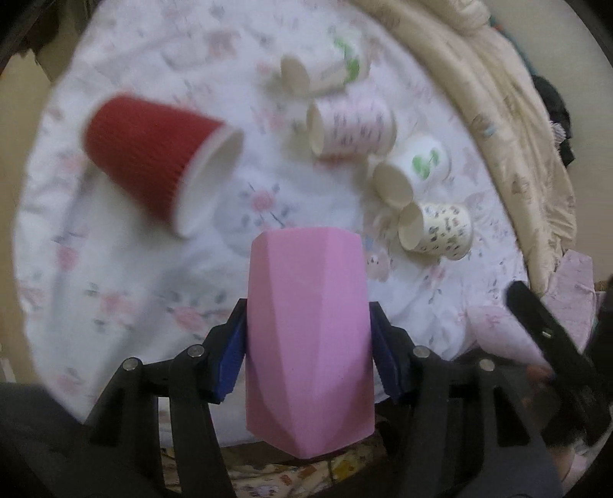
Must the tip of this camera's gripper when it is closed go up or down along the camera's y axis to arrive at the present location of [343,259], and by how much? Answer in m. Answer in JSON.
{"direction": "up", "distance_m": 0.029}

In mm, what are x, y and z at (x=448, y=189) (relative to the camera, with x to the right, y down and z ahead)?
(207, -83, 298)

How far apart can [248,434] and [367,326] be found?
177 mm

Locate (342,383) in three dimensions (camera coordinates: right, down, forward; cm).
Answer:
(1.2, 5.0, 7.5)

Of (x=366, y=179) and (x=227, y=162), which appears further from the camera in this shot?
(x=366, y=179)

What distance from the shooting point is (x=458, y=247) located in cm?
22.3

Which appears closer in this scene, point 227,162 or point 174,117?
point 174,117

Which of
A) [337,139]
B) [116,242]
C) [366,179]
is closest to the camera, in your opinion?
[116,242]

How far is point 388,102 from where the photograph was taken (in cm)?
28.4

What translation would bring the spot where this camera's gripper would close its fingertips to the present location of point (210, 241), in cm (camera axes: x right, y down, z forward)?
(-8.1, -3.8, 5.3)

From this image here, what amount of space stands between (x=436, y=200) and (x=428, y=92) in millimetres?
209

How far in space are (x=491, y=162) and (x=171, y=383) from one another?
0.530m

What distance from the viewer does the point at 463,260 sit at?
290 millimetres

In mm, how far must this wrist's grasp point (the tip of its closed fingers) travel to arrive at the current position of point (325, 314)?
52

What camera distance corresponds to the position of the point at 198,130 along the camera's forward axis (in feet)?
0.366

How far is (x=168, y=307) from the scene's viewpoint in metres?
0.160

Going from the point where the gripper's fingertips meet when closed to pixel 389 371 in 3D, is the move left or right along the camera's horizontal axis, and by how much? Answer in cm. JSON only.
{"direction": "right", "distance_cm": 2.8}

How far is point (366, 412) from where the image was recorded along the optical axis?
76 mm

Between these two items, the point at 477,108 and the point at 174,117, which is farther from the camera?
the point at 477,108

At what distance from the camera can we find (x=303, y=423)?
0.067 meters

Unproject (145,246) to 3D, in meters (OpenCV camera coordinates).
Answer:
(-0.130, 0.001, 0.155)

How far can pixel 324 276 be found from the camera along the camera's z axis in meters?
0.084

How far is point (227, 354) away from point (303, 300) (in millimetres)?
33

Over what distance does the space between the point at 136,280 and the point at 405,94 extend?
41.9cm

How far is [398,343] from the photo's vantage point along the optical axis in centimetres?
7.8

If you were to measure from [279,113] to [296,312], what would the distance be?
213 millimetres

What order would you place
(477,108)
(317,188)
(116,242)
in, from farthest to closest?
(477,108), (317,188), (116,242)
